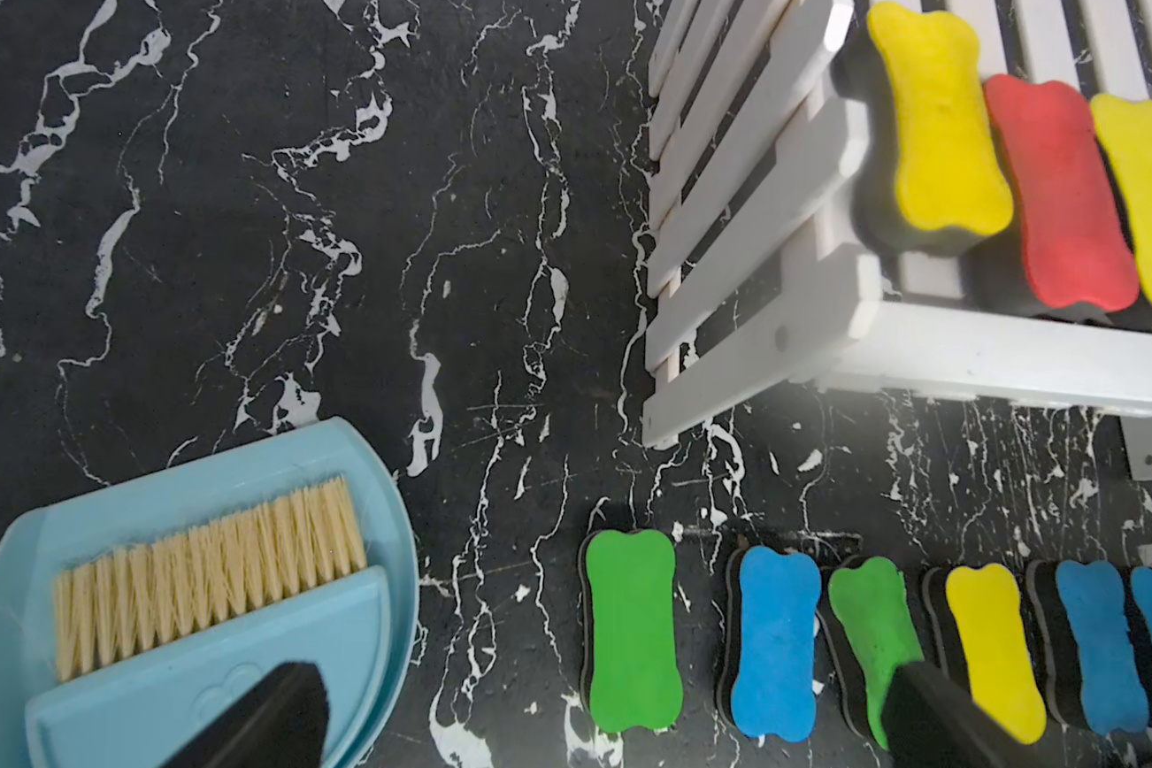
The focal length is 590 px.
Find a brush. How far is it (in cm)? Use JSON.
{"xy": [152, 594], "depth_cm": 22.3}
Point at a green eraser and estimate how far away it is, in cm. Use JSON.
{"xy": [630, 682], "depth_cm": 23.9}
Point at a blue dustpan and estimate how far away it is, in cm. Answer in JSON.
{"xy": [64, 534], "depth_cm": 22.5}
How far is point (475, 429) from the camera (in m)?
0.27
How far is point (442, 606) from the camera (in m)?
0.25
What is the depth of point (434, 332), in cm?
27.8
